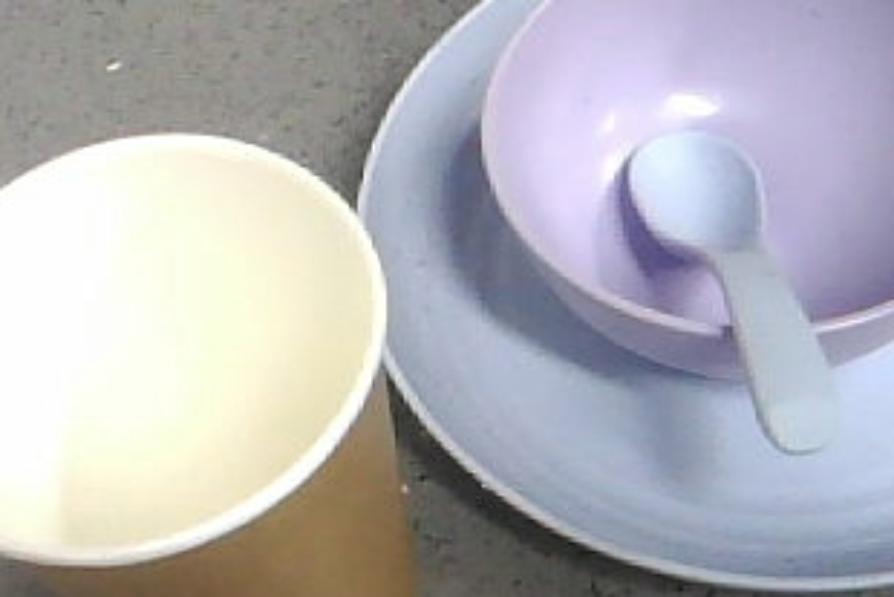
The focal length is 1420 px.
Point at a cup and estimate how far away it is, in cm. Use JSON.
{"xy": [131, 387], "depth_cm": 30.2}
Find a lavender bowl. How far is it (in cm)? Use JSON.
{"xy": [863, 76], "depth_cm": 39.3}
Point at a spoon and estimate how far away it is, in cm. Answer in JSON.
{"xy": [696, 186], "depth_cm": 40.1}
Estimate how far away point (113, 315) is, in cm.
29.3
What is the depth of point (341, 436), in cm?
22.5
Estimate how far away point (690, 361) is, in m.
0.336
